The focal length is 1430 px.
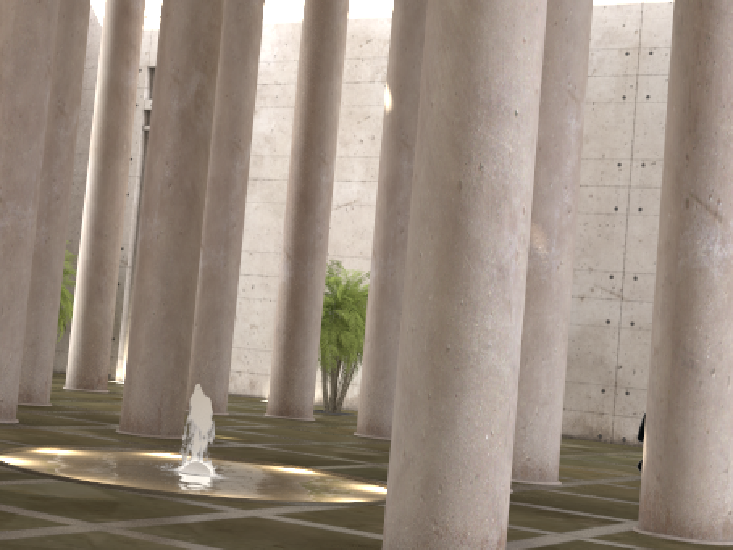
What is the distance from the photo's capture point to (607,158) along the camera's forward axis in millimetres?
27516

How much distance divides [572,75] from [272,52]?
15.4 meters

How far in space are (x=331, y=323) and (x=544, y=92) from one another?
11.4m

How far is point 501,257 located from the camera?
9.39 meters

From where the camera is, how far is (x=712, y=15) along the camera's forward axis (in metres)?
12.7

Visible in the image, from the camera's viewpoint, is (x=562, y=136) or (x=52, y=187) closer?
(x=562, y=136)

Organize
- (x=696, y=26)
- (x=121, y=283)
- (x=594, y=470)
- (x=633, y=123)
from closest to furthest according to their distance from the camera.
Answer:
1. (x=696, y=26)
2. (x=594, y=470)
3. (x=633, y=123)
4. (x=121, y=283)

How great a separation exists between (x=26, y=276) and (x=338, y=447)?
4671 millimetres

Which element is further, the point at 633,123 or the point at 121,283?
the point at 121,283

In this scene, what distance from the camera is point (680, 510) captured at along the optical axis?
12.5 metres

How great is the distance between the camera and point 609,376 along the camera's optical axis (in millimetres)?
27156

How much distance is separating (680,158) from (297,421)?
483 inches

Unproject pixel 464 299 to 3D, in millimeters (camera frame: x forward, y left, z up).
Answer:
(9330, -617, -152)

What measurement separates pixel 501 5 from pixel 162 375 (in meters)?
9.30

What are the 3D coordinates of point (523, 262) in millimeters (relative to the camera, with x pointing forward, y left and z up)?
(9562, -1021, 89)

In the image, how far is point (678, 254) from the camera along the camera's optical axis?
41.6 feet

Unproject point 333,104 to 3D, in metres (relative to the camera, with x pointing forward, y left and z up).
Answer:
(24.82, 0.58, 2.97)

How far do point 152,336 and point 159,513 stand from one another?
7.16 m

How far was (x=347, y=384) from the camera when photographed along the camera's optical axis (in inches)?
1098

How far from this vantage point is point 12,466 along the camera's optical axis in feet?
40.9

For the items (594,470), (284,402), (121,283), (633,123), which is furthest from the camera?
(121,283)

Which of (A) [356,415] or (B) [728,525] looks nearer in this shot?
(B) [728,525]

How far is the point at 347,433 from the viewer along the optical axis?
2224 cm
